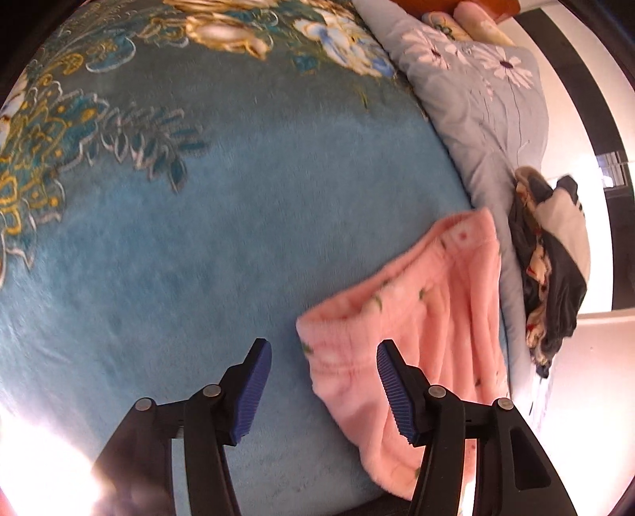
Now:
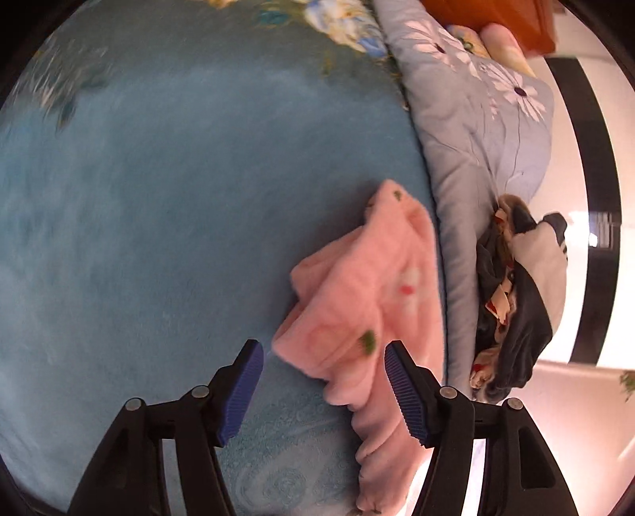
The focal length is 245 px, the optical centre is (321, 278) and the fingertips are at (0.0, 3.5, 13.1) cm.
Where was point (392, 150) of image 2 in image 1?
[429, 161]
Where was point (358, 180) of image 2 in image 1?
[416, 195]
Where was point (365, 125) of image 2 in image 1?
[407, 147]
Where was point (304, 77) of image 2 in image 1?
[355, 117]
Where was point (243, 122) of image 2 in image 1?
[333, 167]
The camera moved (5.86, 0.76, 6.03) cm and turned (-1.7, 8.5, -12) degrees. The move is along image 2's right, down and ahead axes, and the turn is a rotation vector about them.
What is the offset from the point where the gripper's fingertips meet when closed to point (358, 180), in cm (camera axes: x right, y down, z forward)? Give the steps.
Same point in image 1: (416, 195)
Lens distortion: too large to triangulate
Depth by eye ≈ 22.1 cm
Right of the camera ≈ 3.6 cm
Down from the camera ≈ -9.5 cm
From the fingertips = (right, down, depth) − fingertips = (3.6, -9.5, 22.1) − (0.0, 3.5, 13.1) = (3.6, -13.0, 9.0) cm
If I closed now, would that point be between the fingertips? no
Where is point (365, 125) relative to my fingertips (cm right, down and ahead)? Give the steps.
Same point in image 1: (407, 147)
Lens distortion: too large to triangulate
Depth by eye ≈ 22.5 cm
Right of the camera ≈ 4.8 cm
Down from the camera ≈ -16.7 cm
From the fingertips = (right, down, depth) − fingertips = (4.8, -16.7, 22.5) − (0.0, 3.5, 13.1) = (4.8, -20.2, 9.4) cm
If I closed now, would that point be between the fingertips? no
